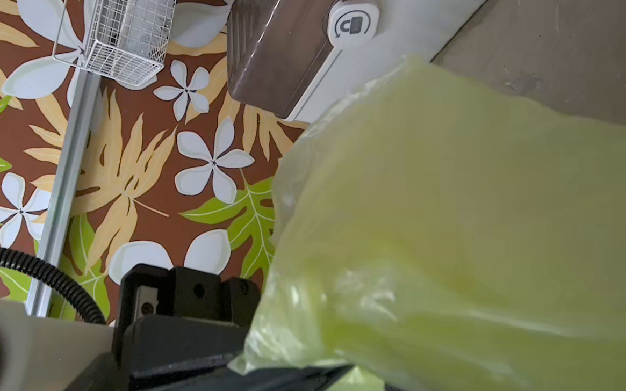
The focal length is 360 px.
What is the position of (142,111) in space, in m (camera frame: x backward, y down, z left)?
(-0.554, -0.130, 0.285)

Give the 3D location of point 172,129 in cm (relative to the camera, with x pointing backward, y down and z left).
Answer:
(-58.2, -10.5, 24.2)

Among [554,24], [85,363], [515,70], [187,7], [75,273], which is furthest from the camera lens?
[187,7]

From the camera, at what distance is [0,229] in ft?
1.502

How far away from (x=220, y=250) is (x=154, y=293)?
483mm

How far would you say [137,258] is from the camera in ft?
1.847

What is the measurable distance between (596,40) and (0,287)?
0.729 metres

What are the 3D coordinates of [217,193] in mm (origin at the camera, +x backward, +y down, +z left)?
(-630, -5, 174)

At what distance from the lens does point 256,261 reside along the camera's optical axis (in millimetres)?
674

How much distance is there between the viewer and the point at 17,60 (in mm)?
456

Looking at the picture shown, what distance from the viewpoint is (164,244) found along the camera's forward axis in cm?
58.5

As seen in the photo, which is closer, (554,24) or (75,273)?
(554,24)

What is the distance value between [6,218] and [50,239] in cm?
7.2

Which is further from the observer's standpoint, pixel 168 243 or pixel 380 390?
pixel 168 243

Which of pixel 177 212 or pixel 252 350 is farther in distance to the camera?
pixel 177 212

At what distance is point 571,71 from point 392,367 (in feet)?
1.124

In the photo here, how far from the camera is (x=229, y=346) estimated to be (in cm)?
12.1

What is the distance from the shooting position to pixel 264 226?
681 millimetres

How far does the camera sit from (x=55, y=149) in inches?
19.25

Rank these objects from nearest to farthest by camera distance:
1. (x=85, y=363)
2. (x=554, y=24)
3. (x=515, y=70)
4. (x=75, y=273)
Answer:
(x=85, y=363) → (x=554, y=24) → (x=515, y=70) → (x=75, y=273)

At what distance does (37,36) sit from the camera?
467 mm

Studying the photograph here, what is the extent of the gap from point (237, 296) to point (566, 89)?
1.040 ft

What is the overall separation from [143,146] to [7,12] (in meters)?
0.266
